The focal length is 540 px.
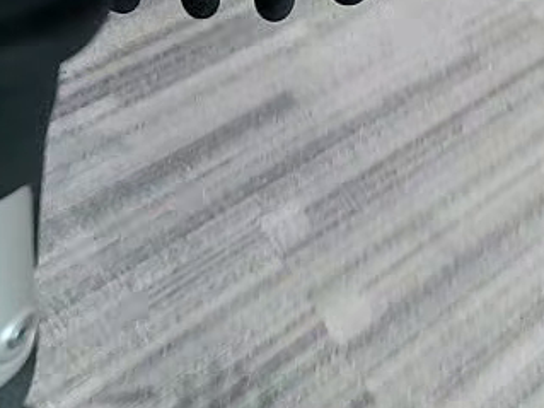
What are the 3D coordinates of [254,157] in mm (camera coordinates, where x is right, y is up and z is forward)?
(-18, 47, 538)

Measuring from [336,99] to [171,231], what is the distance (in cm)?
22.9

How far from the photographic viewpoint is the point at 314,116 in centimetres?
56.5

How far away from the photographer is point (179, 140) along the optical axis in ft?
1.755

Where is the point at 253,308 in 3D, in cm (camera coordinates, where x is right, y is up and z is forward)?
(-1.8, -9.2, 48.5)

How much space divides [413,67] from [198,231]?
309 millimetres

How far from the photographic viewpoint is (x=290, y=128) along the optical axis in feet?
1.825

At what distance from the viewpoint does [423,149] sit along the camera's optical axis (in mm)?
567

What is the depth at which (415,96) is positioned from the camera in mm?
590

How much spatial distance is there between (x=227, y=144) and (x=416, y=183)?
19.5 cm

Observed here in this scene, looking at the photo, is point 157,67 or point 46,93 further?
point 157,67

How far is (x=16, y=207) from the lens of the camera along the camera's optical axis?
72mm

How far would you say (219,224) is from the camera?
0.508 meters

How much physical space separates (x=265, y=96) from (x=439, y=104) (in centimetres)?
19.0

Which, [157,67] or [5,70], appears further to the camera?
[157,67]

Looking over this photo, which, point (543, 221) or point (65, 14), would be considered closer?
point (65, 14)

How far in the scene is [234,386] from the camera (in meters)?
0.462

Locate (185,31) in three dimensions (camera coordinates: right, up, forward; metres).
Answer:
(-0.099, 0.197, 0.587)

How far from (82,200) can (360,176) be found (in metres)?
0.275

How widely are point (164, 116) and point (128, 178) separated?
3.07 inches

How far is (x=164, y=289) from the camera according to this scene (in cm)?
48.0
